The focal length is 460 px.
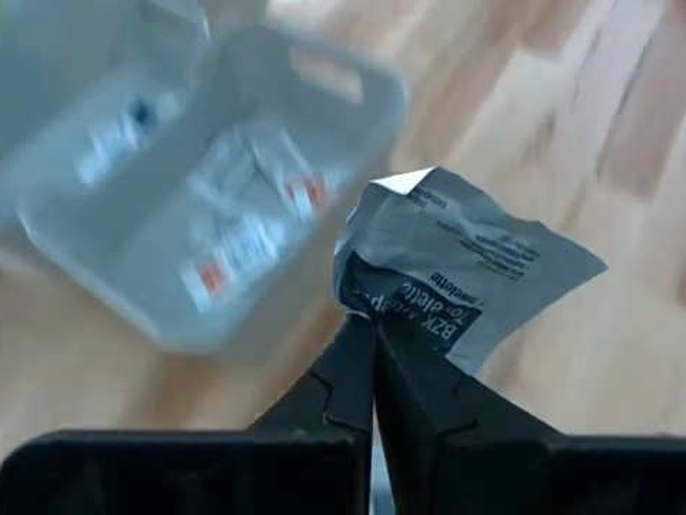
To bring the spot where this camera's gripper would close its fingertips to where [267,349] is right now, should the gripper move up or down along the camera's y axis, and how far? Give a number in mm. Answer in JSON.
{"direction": "down", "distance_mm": 35}

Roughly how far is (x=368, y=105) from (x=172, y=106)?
6.30 inches

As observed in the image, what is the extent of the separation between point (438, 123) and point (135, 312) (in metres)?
0.255

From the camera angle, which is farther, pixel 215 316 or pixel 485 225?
pixel 215 316

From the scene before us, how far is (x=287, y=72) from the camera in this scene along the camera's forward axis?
1.017 ft

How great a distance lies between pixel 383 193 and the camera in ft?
0.343

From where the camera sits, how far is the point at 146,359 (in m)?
0.275

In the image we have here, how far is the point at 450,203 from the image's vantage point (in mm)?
105

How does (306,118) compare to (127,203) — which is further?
(306,118)

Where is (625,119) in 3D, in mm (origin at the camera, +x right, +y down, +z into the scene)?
(209, -102, 348)

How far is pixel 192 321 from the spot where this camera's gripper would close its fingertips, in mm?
198

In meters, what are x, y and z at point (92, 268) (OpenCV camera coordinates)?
(-0.155, 0.007, 0.279)

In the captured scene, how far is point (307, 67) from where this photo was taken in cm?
31.1

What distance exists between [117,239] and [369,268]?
0.253m

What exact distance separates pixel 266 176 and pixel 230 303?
0.097m

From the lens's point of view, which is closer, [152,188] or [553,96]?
[152,188]

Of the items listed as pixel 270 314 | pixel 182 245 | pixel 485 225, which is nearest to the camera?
pixel 485 225

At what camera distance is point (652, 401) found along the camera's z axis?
257 mm

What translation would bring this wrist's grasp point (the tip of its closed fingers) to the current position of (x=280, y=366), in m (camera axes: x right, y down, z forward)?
(-0.043, 0.045, 0.162)

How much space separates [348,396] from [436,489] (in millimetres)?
17

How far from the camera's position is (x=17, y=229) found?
0.245 m

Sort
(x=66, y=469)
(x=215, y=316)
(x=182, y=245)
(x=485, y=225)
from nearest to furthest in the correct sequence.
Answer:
(x=66, y=469), (x=485, y=225), (x=215, y=316), (x=182, y=245)

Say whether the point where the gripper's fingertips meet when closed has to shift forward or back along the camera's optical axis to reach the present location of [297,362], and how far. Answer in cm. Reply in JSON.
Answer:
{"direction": "forward", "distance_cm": 16.2}

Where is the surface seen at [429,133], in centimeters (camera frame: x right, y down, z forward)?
(6.4, -9.2, 34.8)

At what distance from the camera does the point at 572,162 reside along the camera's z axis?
1.087 feet

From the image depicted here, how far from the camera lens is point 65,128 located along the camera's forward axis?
35.7cm

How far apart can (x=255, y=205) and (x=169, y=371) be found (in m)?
0.122
